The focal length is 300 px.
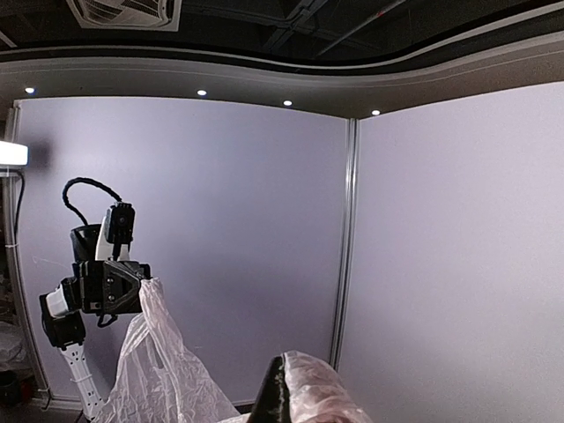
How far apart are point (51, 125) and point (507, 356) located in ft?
3.838

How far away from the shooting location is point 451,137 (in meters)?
0.585

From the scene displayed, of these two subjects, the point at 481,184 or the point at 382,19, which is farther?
the point at 382,19

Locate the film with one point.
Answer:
(317, 392)

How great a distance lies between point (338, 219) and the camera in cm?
95.2

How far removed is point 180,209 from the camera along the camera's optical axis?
75.8 cm

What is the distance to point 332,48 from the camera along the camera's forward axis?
2.742 m

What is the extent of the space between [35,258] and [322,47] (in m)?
3.005

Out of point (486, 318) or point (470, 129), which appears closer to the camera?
point (486, 318)

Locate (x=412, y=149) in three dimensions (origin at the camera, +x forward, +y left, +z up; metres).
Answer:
(0.705, -0.322, 0.153)

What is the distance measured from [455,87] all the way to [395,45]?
2.346 ft

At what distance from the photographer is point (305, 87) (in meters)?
3.219

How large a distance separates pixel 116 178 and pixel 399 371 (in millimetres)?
914

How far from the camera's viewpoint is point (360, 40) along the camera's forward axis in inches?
101.87

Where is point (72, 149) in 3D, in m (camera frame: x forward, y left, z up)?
(0.625, 0.551, 0.155)

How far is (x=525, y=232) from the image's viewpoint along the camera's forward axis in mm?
420

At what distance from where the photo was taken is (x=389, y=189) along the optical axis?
2.600 feet

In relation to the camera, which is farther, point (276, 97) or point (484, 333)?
point (276, 97)
